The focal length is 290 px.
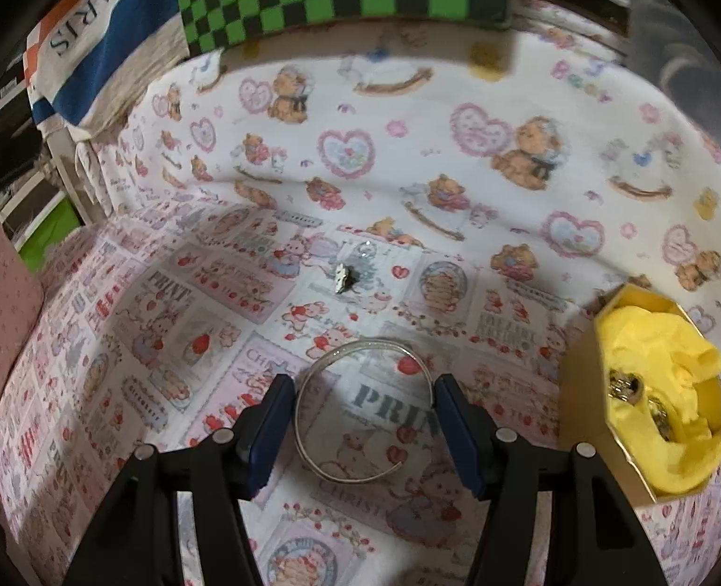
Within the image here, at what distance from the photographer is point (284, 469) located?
10.2 centimetres

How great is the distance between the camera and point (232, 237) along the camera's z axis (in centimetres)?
19.8

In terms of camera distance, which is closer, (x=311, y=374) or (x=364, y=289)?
(x=311, y=374)

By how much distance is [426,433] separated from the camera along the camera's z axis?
0.363 ft

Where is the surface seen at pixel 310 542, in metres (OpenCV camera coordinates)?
(-0.020, 0.098, 0.081)

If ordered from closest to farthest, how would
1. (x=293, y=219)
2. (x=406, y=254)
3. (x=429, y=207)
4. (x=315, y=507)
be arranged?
(x=315, y=507), (x=429, y=207), (x=406, y=254), (x=293, y=219)

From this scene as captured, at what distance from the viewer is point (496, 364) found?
12.9 cm

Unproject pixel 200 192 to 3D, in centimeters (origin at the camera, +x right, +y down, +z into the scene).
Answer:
(-16.5, -10.5, 25.2)

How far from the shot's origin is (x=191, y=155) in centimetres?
20.5

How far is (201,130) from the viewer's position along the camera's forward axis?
0.177 metres

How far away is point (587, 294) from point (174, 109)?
340 millimetres

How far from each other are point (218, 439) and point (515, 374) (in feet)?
0.430

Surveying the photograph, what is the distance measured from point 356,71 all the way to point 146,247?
0.746 feet

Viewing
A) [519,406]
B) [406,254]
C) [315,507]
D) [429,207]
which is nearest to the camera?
[315,507]

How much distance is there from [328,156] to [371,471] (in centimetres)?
16.4

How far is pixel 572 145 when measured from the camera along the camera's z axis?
8.8 centimetres

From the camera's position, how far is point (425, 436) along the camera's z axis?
0.360 ft

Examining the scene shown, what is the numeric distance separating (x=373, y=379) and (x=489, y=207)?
0.104 metres

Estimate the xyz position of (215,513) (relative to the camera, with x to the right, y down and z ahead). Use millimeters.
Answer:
(-31, 47, 42)

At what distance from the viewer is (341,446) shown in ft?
0.358

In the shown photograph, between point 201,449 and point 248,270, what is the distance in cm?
13.1

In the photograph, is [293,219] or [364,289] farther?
[293,219]
